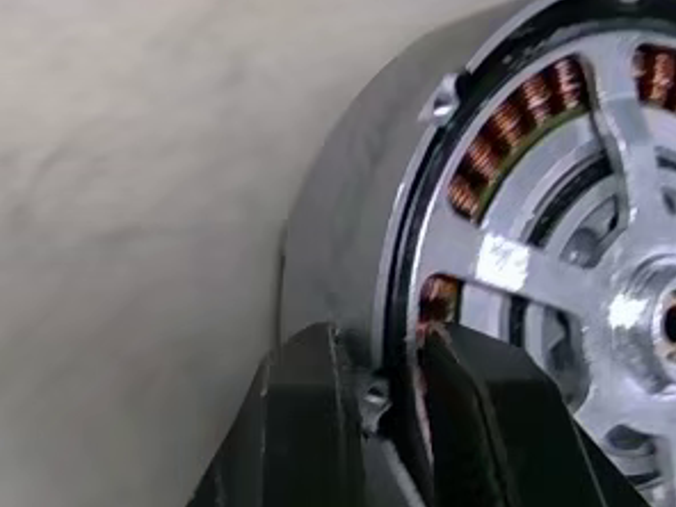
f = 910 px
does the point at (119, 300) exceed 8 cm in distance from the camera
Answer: yes
